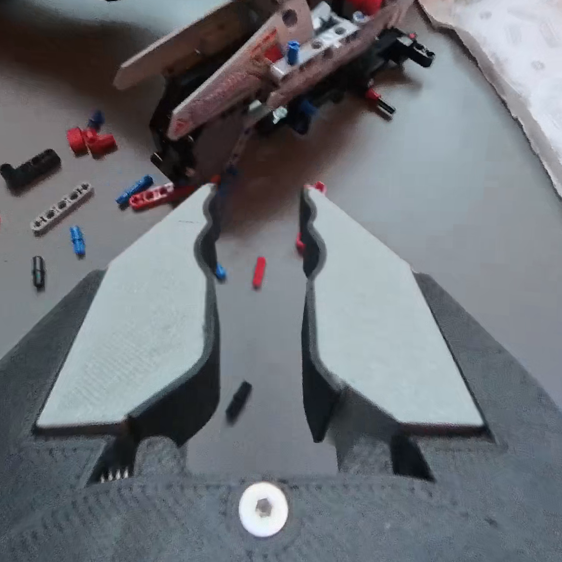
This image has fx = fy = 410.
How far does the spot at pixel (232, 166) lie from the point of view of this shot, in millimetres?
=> 228
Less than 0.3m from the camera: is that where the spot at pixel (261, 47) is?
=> yes
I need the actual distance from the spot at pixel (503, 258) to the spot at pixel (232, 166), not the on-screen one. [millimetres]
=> 154
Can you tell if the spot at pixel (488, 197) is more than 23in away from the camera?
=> no
